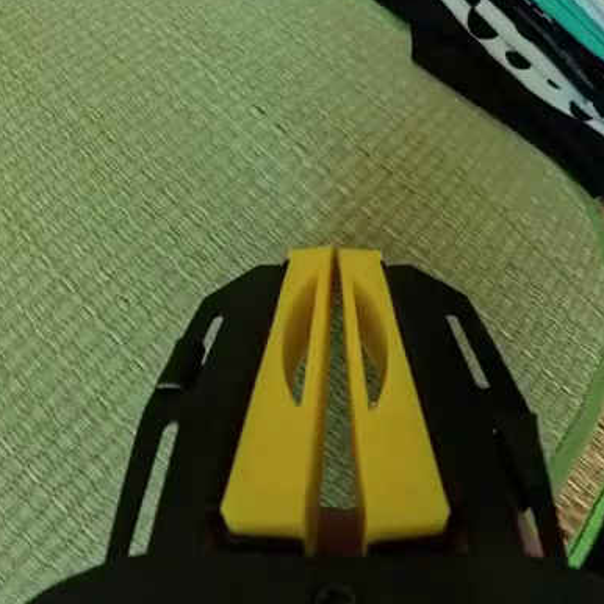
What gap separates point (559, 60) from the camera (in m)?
0.23

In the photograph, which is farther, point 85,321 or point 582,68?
point 582,68

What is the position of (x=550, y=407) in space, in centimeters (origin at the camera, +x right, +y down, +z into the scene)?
(12.6, 5.6, 20.1)

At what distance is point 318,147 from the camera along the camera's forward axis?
0.704 ft

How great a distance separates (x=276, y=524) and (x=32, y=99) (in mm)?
224

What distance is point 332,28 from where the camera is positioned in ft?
0.80

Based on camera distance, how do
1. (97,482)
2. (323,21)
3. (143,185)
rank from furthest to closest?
(323,21) > (143,185) > (97,482)

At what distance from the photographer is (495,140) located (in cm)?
24.6

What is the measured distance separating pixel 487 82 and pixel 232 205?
0.19 metres

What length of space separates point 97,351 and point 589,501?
24.9 centimetres

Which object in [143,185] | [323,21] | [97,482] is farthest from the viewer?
[323,21]

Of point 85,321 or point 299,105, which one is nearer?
point 85,321

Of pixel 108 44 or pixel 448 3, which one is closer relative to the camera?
pixel 108 44

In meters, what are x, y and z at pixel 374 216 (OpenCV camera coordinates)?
(0.035, -0.042, 0.211)

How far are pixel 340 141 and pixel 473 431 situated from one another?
18.0 cm

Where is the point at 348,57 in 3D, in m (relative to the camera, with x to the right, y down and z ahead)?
(0.026, -0.146, 0.238)

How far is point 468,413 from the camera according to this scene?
7.8 centimetres

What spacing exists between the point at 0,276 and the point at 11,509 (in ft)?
0.31

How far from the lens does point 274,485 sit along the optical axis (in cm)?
6.9

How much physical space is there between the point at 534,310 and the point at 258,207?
0.503ft

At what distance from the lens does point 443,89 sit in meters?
0.25

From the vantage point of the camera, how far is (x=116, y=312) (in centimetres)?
17.2

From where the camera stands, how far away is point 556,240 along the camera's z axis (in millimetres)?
234
